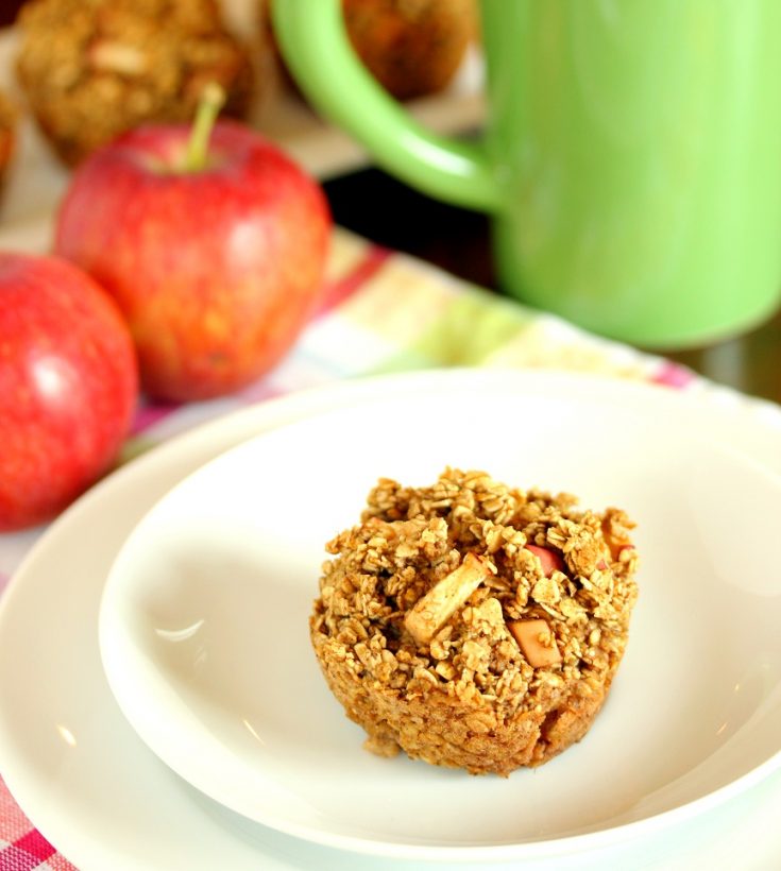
Q1. Which is closer: the baked oatmeal muffin at [476, 621], the apple stem at [203, 127]?
A1. The baked oatmeal muffin.

Q2. Which is closer: the point at [762, 592], the point at [86, 403]?
A2. The point at [762, 592].

Q3. Which is closer: the point at [754, 498], the point at [599, 74]?
A3. The point at [754, 498].

Q4. How far would I have to move to get from the red apple at [200, 252] to the apple stem at [203, 127] in a straight line?
A4. Approx. 4 cm.

Q5. How far does the red apple at [200, 252] lie from the point of view of this shot?
A5. Approx. 48 cm.

